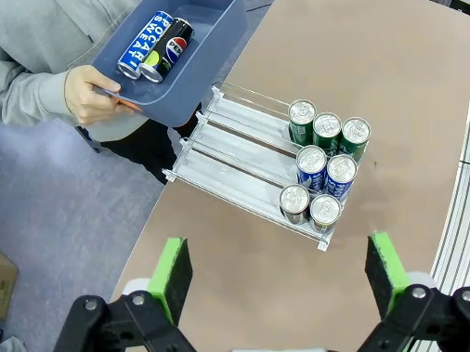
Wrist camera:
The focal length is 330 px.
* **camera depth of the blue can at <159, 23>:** 57.2 cm
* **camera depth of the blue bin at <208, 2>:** 62.2 cm
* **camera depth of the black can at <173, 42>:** 55.4 cm
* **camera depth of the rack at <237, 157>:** 72.7 cm
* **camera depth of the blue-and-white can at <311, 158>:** 56.9 cm
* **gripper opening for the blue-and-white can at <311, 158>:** 4.6 cm
